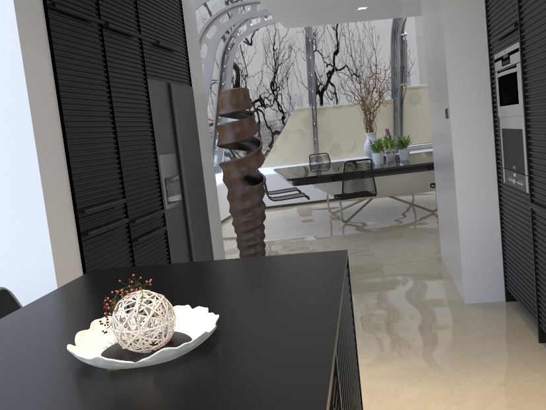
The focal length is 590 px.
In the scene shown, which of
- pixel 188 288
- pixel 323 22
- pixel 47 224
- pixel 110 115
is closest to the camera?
pixel 188 288

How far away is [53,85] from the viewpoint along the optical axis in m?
2.99

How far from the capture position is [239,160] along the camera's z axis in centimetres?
601

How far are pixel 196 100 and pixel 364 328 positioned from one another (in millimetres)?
2648

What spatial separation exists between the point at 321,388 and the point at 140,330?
445 mm

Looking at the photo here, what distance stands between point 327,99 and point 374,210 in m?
2.73

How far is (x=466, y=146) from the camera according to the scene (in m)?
3.93

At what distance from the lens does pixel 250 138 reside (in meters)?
6.40

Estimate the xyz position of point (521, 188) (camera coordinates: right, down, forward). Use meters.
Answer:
(1.42, -0.09, 3.32)

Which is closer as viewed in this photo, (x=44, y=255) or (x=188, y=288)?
(x=188, y=288)

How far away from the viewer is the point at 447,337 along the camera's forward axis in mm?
3493

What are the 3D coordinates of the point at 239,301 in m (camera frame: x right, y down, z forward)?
(-0.09, 0.27, 1.64)

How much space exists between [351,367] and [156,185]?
106 inches

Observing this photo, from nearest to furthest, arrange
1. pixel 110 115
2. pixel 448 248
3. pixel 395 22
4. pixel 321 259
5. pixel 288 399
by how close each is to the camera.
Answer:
pixel 288 399 → pixel 321 259 → pixel 110 115 → pixel 448 248 → pixel 395 22

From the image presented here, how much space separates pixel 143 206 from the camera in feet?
13.0

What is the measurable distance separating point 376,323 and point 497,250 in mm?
980

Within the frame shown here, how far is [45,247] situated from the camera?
2.86 m

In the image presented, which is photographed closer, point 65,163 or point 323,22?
point 65,163

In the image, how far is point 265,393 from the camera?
104cm

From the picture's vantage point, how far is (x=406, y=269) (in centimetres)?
521

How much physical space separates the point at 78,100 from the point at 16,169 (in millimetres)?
586

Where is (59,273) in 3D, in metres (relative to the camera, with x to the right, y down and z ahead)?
(-1.05, 0.33, 2.91)

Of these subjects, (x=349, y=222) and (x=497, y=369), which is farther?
(x=349, y=222)
